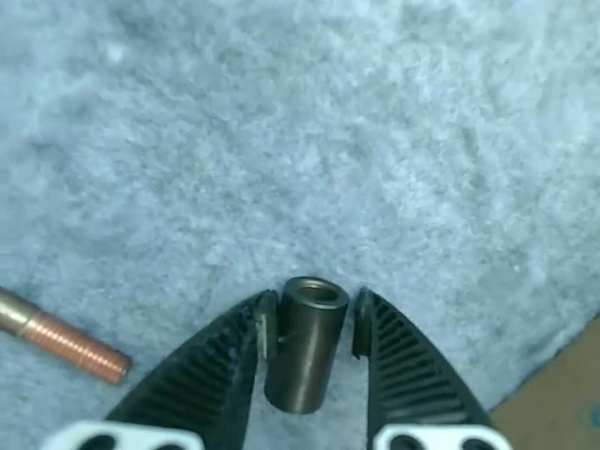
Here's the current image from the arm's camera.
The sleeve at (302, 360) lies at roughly 0.110 metres from the camera.
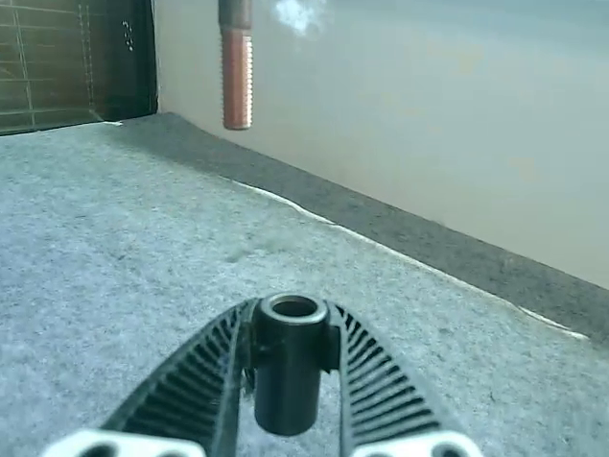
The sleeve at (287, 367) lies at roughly 0.106 metres from the camera.
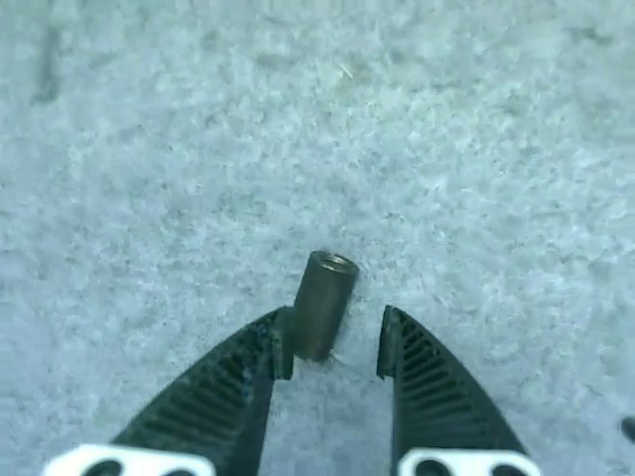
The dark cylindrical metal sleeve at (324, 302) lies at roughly 0.148 metres from the camera.
